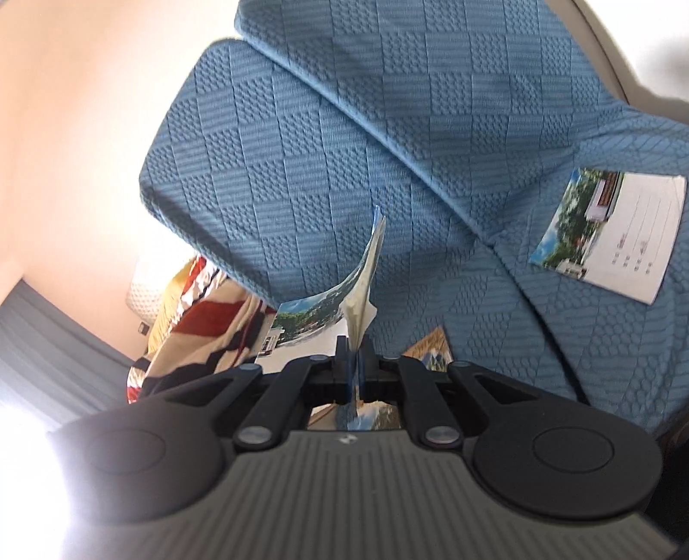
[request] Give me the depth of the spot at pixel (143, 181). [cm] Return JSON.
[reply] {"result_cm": 47.4}
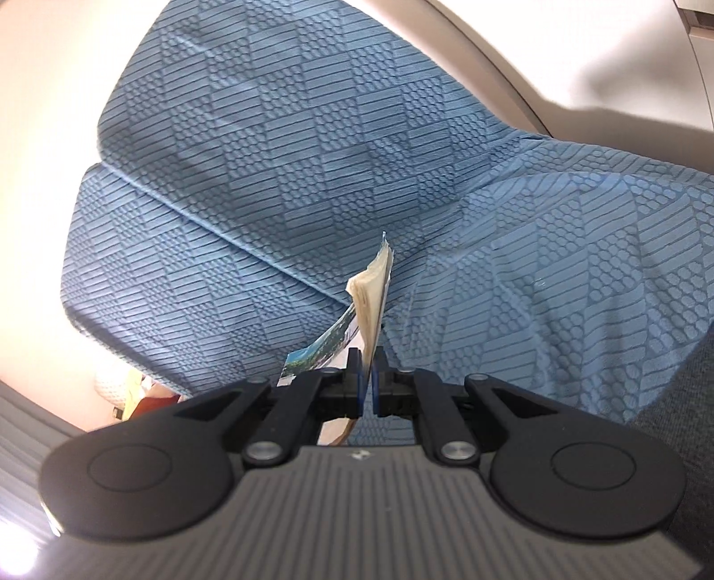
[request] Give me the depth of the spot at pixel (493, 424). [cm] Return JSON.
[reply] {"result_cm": 6.8}
